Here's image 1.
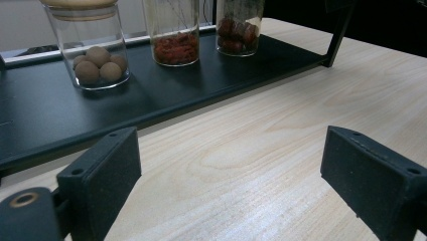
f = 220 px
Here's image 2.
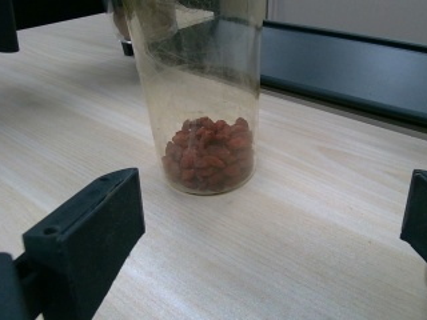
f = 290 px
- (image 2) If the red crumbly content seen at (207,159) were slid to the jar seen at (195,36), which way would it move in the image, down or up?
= up
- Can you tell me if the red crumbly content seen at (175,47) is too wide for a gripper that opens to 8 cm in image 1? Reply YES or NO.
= NO
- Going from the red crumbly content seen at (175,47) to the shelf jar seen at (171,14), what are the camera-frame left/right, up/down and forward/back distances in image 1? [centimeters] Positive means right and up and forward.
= (-0.1, 3.0, -2.4)
